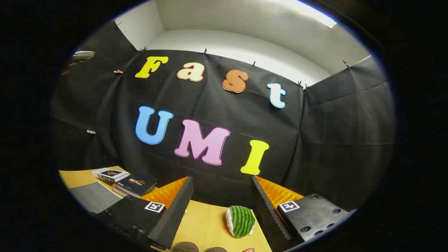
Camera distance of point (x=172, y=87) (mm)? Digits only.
875
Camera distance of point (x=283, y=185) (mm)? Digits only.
818
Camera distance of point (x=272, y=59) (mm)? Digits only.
1210
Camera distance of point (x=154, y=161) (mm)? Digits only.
773
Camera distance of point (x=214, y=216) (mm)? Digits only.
507
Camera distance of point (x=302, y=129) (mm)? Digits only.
896
